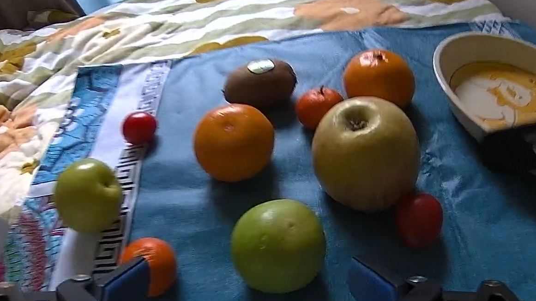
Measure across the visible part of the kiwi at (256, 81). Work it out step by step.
True span ≈ 5.9 cm
Edge pixels: (229, 74), (293, 91)
Span in the image = √((293 - 229)² + (91 - 74)²) = 66 px
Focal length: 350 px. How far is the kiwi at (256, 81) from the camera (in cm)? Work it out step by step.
Distance from the camera = focal length × true span / span in the image = 350 × 5.9 / 66 = 31.3 cm
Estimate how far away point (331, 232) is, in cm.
21.7
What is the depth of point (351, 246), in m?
0.208
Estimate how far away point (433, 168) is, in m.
0.231
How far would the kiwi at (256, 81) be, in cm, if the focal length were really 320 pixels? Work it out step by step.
Distance from the camera = focal length × true span / span in the image = 320 × 5.9 / 66 = 28.6 cm
